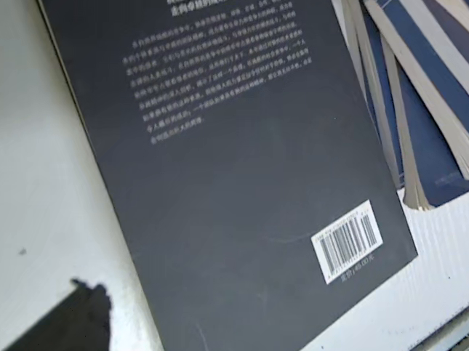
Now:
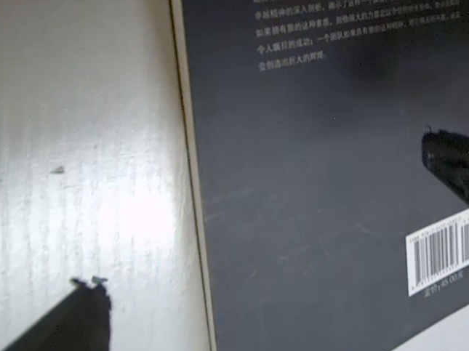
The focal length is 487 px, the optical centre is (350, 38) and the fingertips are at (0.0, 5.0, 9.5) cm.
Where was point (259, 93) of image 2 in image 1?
[157, 160]
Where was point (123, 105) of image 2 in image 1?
[60, 195]
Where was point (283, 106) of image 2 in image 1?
[179, 164]
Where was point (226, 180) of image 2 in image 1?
[146, 230]
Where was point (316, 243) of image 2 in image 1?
[232, 260]
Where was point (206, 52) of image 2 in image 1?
[106, 142]
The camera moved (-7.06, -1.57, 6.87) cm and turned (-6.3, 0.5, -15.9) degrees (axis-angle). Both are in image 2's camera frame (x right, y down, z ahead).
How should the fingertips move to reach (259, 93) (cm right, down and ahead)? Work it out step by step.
Same point in image 1: (157, 160)
Lens distortion: small
Corrected for the turn = (157, 160) rotated by (6.3, -0.5, 15.9) degrees = (137, 48)
Shift in x = 137 − 259 = -122 px
Pixels from centre = 137 − 350 = -213 px
Depth = (focal length × move right − pixels from centre × move ahead) / shift = (487 × (-7.06) − (-213) × 6.87) / (-122) = (-3438.22 − (-1463.31)) / (-122) = -1974.91 / (-122) = 16.2 cm
Right of the camera = (x − centre x) × depth / focal length = (259 − 350) × 16.2 / 487 = -3.0 cm
Down from the camera = (y − centre y) × depth / focal length = (93 − 38) × 16.2 / 487 = 1.8 cm
From the fingertips = (right, down, depth) − fingertips = (-3.0, 1.8, 16.2) − (0.0, 5.0, 9.5) = (-3.0, -3.2, 6.7) cm
Between the fingers? no
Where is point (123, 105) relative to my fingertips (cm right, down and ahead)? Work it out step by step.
Same point in image 1: (60, 195)
Lens distortion: small
Corrected for the turn = (60, 195) rotated by (6.3, -0.5, 15.9) degrees = (36, 55)
Shift in x = 36 − 123 = -87 px
Pixels from centre = 36 − 350 = -314 px
Depth = (focal length × move right − pixels from centre × move ahead) / shift = (487 × (-7.06) − (-314) × 6.87) / (-87) = (-3438.22 − (-2157.18)) / (-87) = -1281.04 / (-87) = 14.7 cm
Right of the camera = (x − centre x) × depth / focal length = (123 − 350) × 14.7 / 487 = -6.9 cm
Down from the camera = (y − centre y) × depth / focal length = (105 − 38) × 14.7 / 487 = 2.0 cm
From the fingertips = (right, down, depth) − fingertips = (-6.9, 2.0, 14.7) − (0.0, 5.0, 9.5) = (-6.9, -3.0, 5.2) cm
Between the fingers? no
